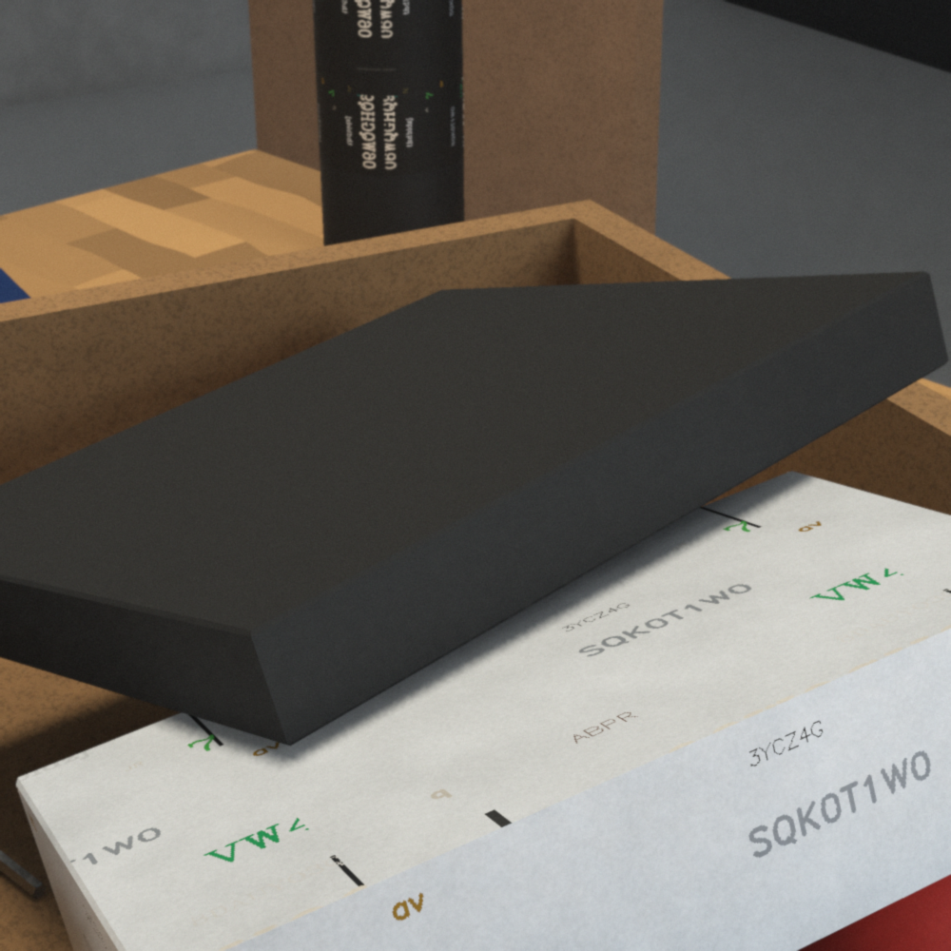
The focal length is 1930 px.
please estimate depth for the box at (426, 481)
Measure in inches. 14.8 inches
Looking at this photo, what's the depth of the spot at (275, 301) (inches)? 22.9 inches
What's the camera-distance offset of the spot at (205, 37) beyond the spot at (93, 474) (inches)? 148.0 inches
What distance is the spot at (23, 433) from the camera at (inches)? 22.1 inches
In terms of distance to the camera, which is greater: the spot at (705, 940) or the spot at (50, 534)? the spot at (50, 534)
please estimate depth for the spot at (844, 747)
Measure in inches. 11.9 inches
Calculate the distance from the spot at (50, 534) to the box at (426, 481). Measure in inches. 3.7 inches
